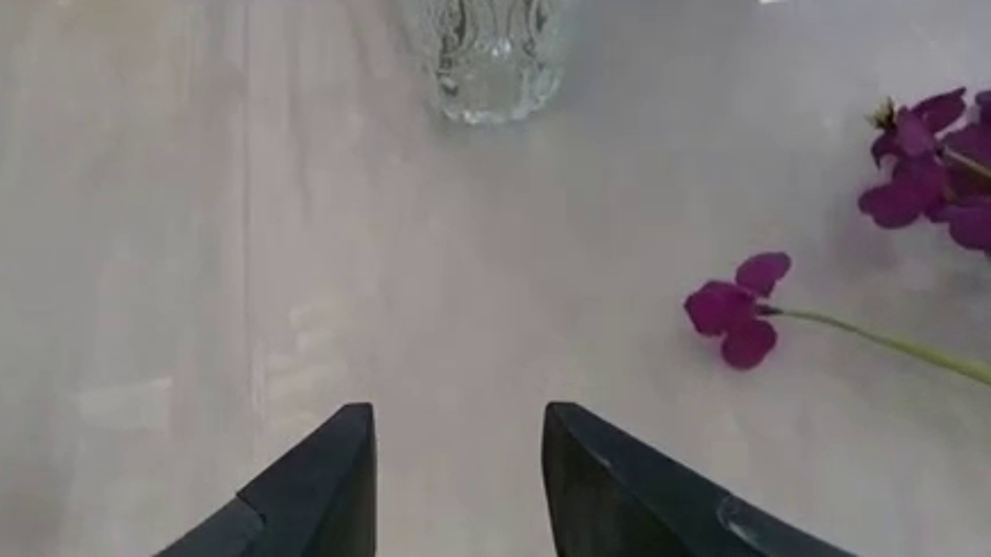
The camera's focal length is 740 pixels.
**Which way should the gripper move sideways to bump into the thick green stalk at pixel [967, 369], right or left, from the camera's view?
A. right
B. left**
A.

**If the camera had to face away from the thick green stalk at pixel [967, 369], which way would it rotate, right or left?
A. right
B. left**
B.

